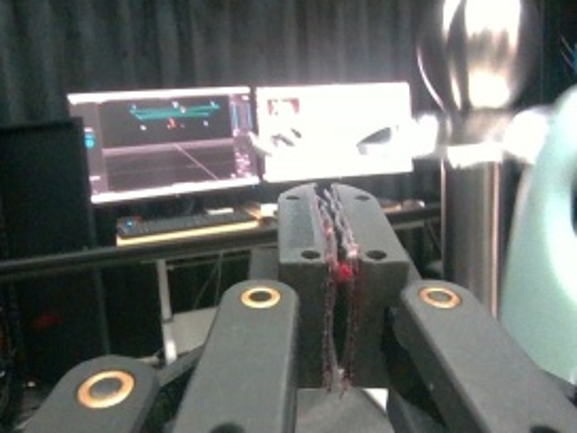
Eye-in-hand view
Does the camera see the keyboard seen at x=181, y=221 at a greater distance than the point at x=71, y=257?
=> yes
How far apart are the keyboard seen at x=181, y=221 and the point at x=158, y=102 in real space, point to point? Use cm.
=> Best guess: 39.8 centimetres.
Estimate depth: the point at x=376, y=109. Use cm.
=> The camera is 176.8 centimetres from the point at x=376, y=109.
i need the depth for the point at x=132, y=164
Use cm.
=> 148.7 centimetres or so.
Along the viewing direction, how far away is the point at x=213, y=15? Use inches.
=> It's roughly 76.4 inches from the lens.
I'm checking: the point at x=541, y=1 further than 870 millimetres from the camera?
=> yes
